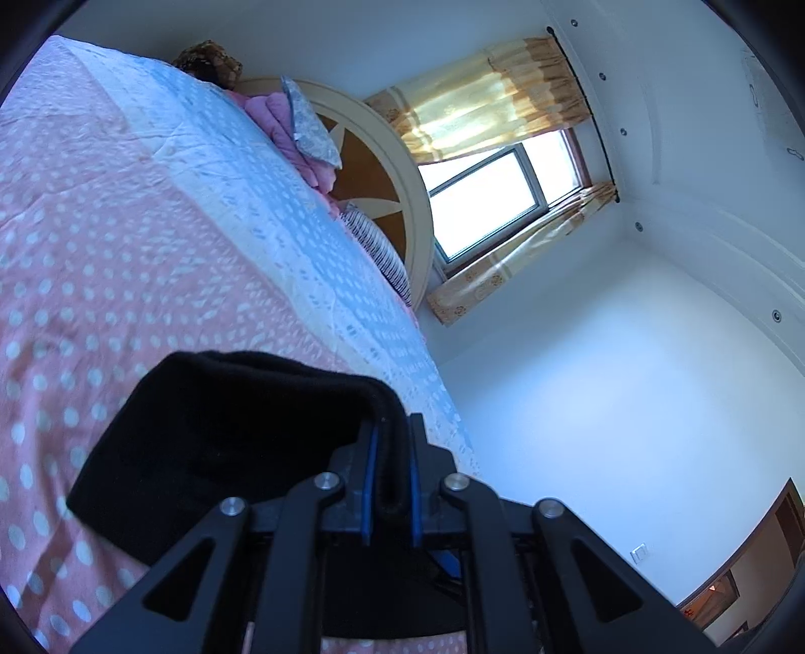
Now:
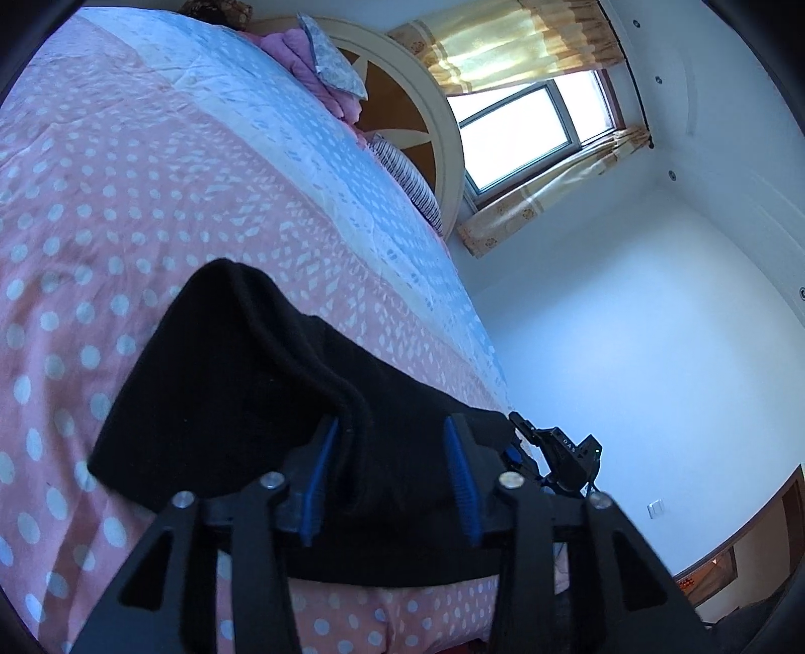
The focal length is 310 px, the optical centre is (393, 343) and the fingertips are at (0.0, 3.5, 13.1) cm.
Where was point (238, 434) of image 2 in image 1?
[183, 489]
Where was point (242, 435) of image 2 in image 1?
[186, 490]
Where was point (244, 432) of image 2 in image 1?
[188, 488]
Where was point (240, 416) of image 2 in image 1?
[185, 475]
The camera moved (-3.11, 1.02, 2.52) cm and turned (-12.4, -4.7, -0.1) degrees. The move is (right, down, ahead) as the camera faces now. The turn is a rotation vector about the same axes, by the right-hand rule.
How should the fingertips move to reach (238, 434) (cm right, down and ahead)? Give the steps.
Same point in image 1: (183, 489)
Lens distortion: too large to triangulate
Depth: about 12.0 cm
Right of the camera: about -6.9 cm
Down from the camera: about 4.0 cm
Offset = (right, down, depth) - fingertips = (-6.9, 4.0, 12.0) - (0.0, 3.5, 13.1) = (-6.9, 0.5, -1.1) cm
Between the fingers? no
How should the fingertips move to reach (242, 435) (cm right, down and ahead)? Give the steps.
Same point in image 1: (186, 490)
Lens distortion: too large to triangulate
Depth: about 12.2 cm
Right of the camera: about -6.7 cm
Down from the camera: about 4.1 cm
Offset = (right, down, depth) - fingertips = (-6.7, 4.1, 12.2) - (0.0, 3.5, 13.1) = (-6.7, 0.6, -0.9) cm
Between the fingers? no
